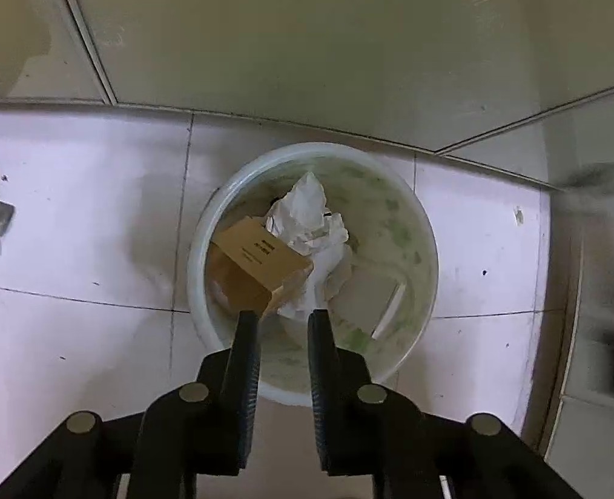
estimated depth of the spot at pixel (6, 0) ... 12.1 cm
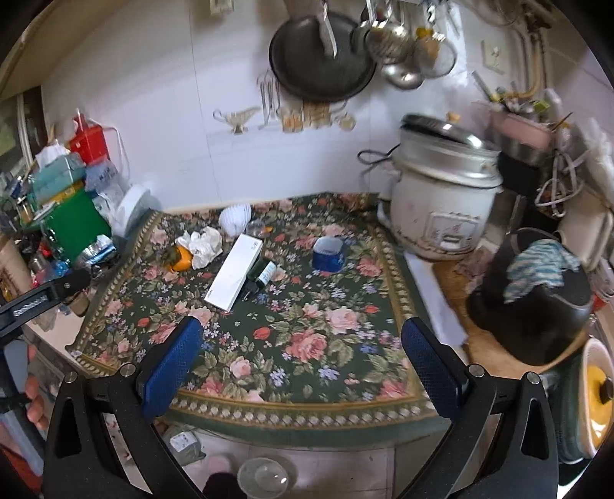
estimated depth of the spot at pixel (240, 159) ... 58.3 cm
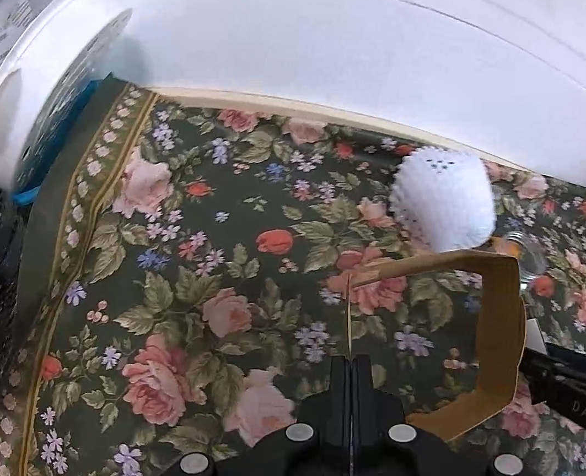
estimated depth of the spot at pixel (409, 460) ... 6.1 cm
